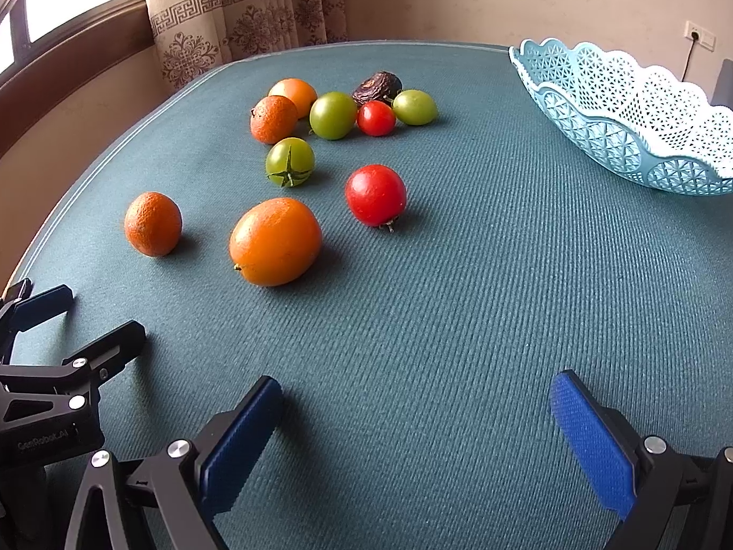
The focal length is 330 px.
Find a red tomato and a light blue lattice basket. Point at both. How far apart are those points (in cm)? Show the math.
Red tomato: pixel (376, 193), depth ≈ 14.0 cm
Light blue lattice basket: pixel (651, 126), depth ≈ 22.0 cm
Difference in the image plane ≈ 26.1 cm
Depth difference = 22.0 − 14.0 = 8.0 cm
Total distance = √(difference in the image plane² + depth difference²) = √(26.1² + 8.0²) = 27.3 cm
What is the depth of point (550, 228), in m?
0.15
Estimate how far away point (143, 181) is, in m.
0.20
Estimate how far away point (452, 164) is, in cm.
18.7
